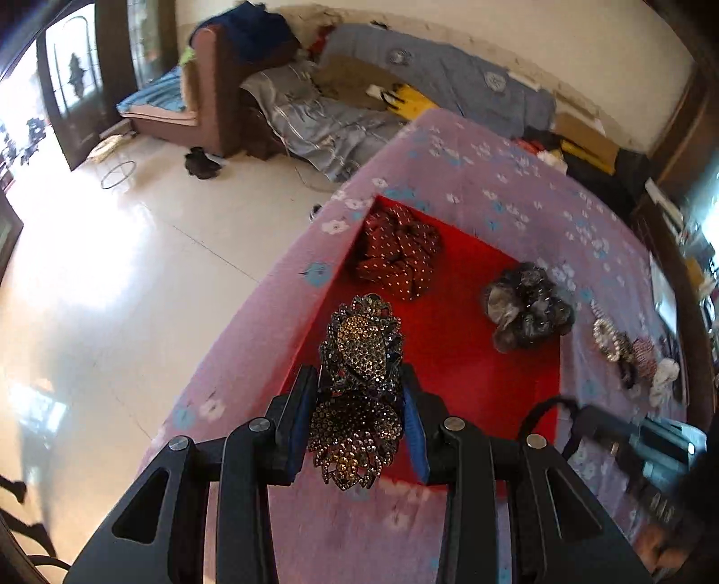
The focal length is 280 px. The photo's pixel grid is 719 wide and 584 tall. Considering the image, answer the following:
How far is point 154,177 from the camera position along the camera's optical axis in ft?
4.455

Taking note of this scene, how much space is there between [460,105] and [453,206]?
4.344 ft

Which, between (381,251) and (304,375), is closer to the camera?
(304,375)

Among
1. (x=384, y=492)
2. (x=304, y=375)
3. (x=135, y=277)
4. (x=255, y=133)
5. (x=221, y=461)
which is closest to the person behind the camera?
(x=221, y=461)

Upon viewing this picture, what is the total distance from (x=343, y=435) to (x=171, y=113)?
211.2 centimetres

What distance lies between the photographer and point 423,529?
0.158 meters

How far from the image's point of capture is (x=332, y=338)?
0.394ft

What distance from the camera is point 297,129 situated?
45.26 inches

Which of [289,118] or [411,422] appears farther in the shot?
[289,118]

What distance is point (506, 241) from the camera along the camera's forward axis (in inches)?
12.97

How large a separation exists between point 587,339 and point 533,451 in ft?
1.108

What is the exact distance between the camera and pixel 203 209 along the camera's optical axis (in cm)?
126.3

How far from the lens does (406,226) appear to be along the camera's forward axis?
249 mm

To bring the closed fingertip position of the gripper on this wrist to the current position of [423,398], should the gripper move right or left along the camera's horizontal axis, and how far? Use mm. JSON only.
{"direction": "right", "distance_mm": 23}

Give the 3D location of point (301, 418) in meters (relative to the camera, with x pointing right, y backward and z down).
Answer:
(-0.020, -0.090, 0.041)

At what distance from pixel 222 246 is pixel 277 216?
31.5cm

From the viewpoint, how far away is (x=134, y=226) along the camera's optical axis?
3.795ft

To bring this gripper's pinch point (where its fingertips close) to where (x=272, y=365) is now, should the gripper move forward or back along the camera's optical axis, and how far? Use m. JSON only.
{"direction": "forward", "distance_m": 0.073}

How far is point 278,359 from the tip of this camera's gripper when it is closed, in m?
0.099

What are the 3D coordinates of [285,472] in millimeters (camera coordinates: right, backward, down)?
(-21, -65, 49)

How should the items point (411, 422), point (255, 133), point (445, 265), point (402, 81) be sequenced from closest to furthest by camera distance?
point (411, 422) < point (445, 265) < point (402, 81) < point (255, 133)

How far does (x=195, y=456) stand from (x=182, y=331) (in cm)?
110.9

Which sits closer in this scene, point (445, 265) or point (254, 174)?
point (445, 265)

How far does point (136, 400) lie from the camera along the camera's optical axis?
30.63 inches

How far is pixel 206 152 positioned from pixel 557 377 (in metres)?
2.032

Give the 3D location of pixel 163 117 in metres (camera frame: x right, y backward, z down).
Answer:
(-1.375, -1.262, -1.289)

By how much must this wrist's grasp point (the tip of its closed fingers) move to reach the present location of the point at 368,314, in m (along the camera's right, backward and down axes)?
(0.006, -0.003, -0.028)
